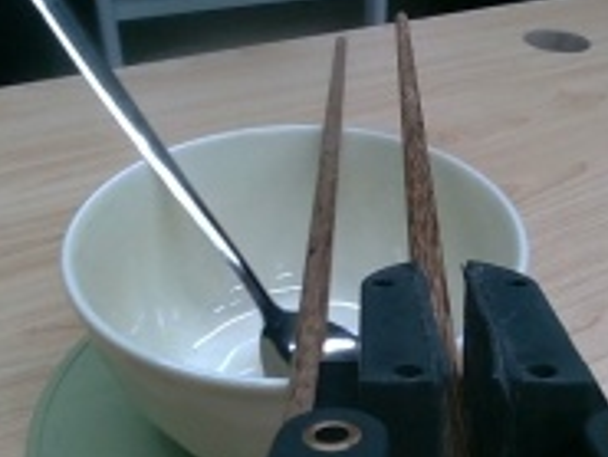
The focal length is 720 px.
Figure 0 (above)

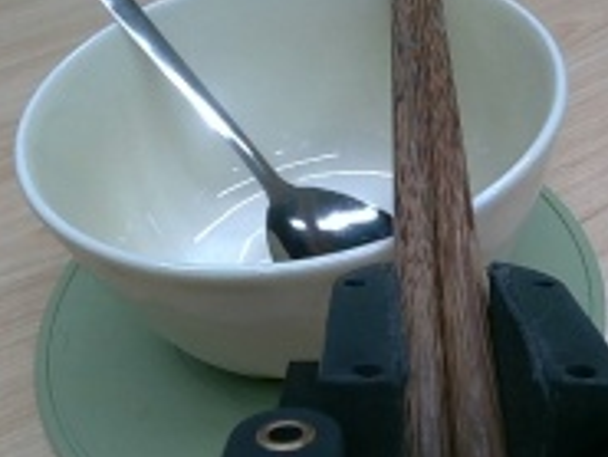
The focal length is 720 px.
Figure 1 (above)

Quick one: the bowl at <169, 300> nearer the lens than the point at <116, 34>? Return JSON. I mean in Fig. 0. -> {"value": true}
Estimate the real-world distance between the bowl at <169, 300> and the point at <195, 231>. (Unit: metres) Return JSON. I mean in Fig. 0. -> {"value_m": 0.02}
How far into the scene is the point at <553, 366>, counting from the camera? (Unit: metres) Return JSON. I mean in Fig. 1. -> {"value_m": 0.07}
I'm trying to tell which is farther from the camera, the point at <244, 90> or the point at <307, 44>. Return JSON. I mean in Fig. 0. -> {"value": "point at <307, 44>"}
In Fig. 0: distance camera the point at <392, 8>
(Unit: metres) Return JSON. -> {"value_m": 2.13}
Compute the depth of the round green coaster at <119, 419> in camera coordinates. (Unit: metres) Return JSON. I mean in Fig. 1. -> {"value_m": 0.18}
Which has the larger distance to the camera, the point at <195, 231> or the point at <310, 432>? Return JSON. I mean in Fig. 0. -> {"value": "point at <195, 231>"}
